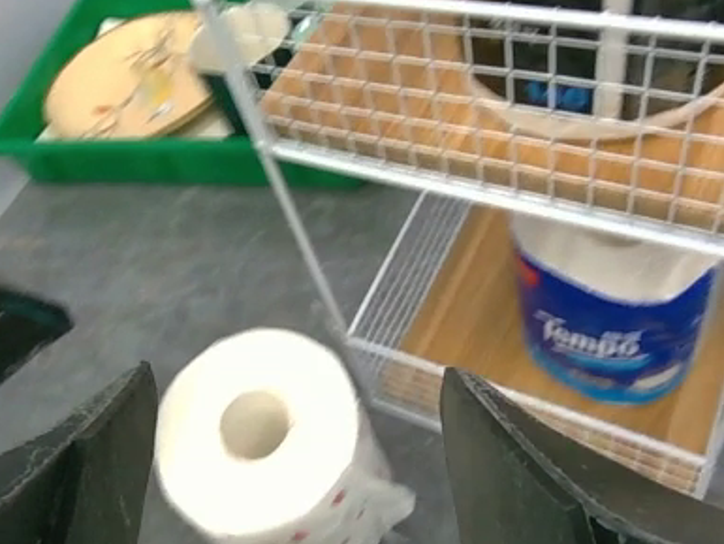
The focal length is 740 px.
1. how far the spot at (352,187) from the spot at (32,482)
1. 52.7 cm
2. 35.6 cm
1
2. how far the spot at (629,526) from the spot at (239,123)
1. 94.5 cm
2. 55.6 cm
2
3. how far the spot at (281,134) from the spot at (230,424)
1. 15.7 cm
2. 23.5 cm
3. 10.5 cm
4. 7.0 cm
1
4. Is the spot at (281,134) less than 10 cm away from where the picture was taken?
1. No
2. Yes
1
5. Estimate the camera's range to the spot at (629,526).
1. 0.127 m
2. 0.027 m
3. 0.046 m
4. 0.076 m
4
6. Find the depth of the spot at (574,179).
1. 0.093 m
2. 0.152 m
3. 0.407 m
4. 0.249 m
4
